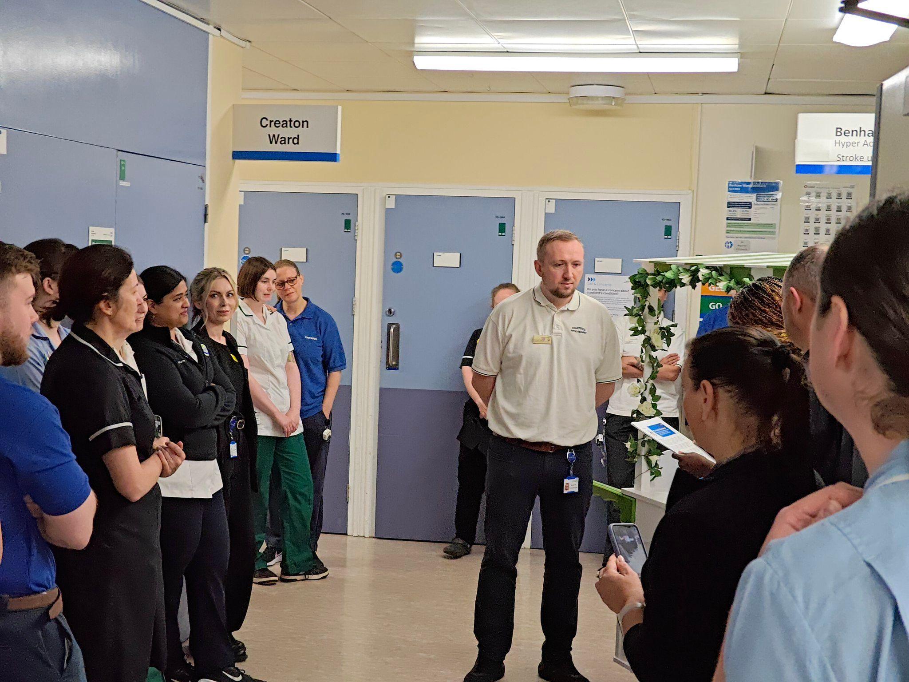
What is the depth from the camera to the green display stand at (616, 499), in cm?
403.5
